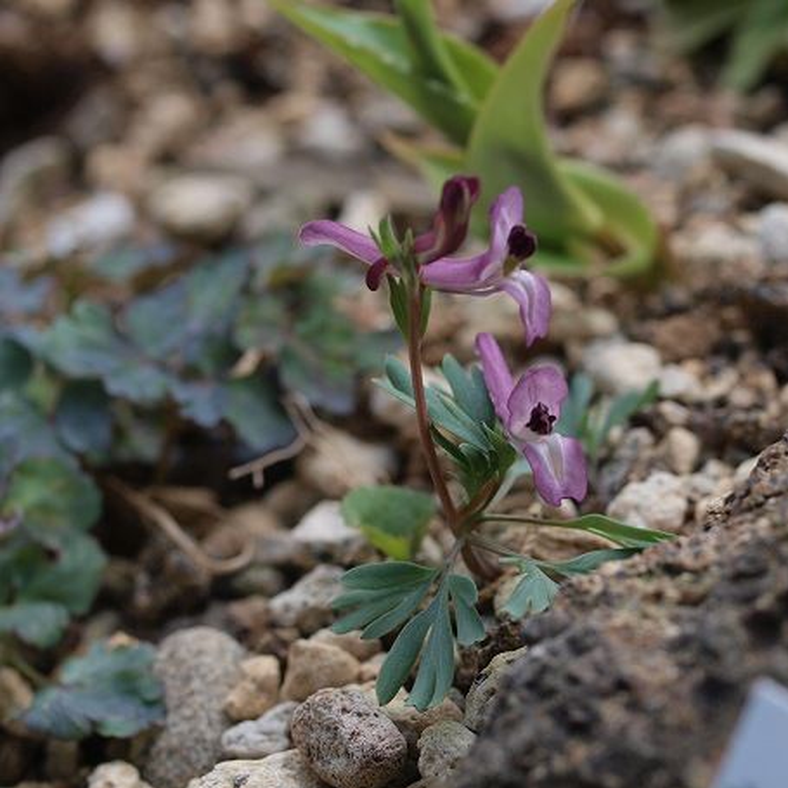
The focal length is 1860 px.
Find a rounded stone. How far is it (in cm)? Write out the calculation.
Location: (348, 740)
Endpoints: (303, 704), (392, 778)
Size in pixels = √((392 − 303)² + (778 − 704)²) = 116 px
Physical size ≈ 1.7 cm
Depth = focal length × physical size / size in pixels = 1860 × 1.7 / 116 = 27.3 cm
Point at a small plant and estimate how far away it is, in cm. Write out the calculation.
Location: (471, 447)
Endpoints: (435, 702), (471, 177)
Size in pixels = √((471 − 435)² + (702 − 177)²) = 526 px
Physical size ≈ 7.8 cm
Depth = focal length × physical size / size in pixels = 1860 × 7.8 / 526 = 27.6 cm
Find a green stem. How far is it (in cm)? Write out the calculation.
Location: (426, 435)
Endpoints: (406, 283), (475, 574)
Size in pixels = √((475 − 406)² + (574 − 283)²) = 299 px
Physical size ≈ 4.6 cm
Depth = focal length × physical size / size in pixels = 1860 × 4.6 / 299 = 28.6 cm
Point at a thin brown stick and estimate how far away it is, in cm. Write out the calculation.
Location: (180, 534)
Endpoints: (109, 484), (239, 570)
Size in pixels = √((239 − 109)² + (570 − 484)²) = 156 px
Physical size ≈ 2.9 cm
Depth = focal length × physical size / size in pixels = 1860 × 2.9 / 156 = 34.6 cm
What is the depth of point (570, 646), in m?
0.238
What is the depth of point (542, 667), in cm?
23.8
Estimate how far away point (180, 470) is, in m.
0.372
